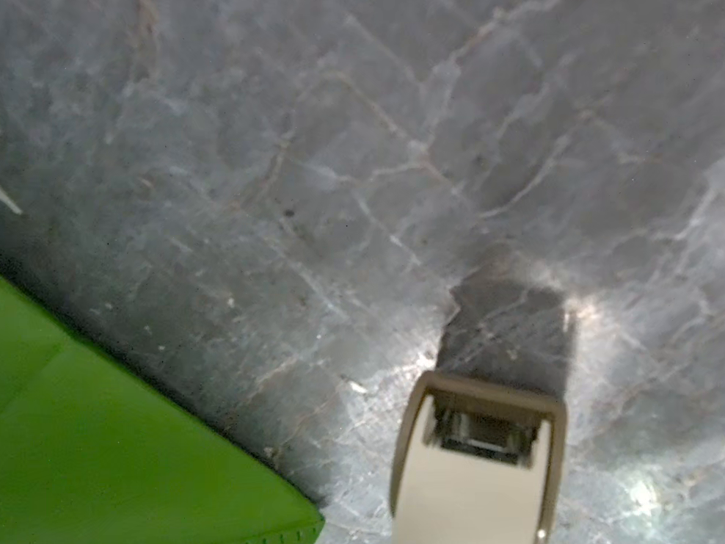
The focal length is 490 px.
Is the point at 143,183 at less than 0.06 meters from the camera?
no
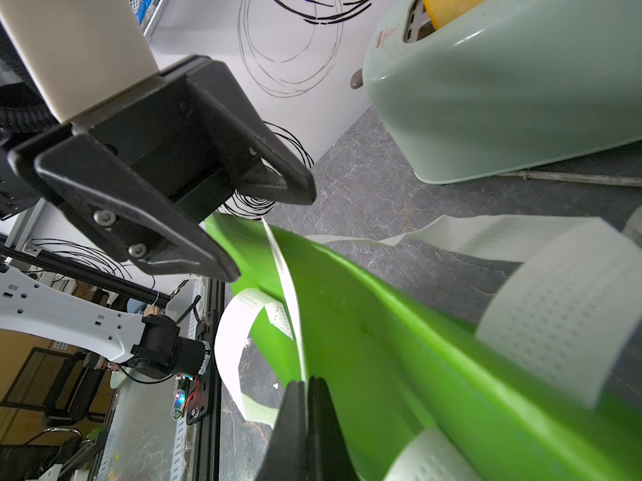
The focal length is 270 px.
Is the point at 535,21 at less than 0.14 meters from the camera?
no
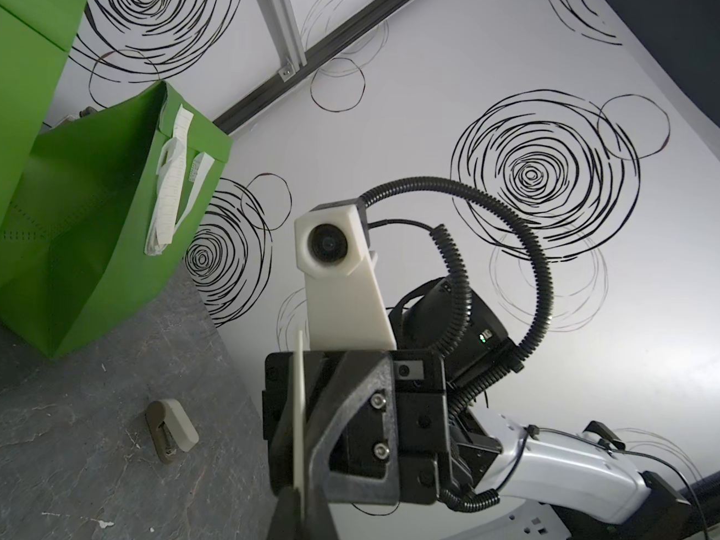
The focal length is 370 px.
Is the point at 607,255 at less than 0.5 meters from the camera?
no
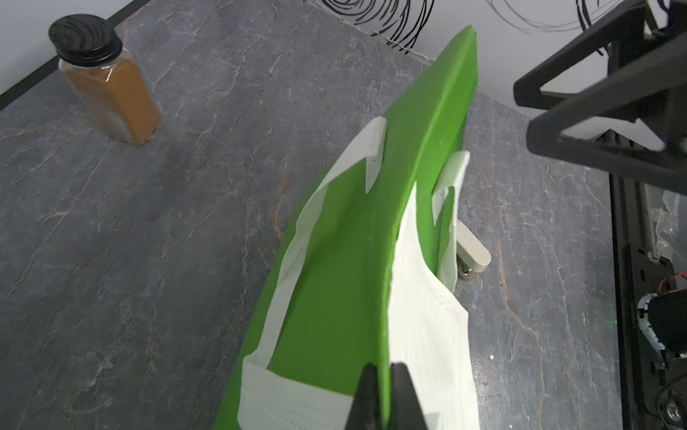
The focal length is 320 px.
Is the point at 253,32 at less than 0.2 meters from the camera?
no
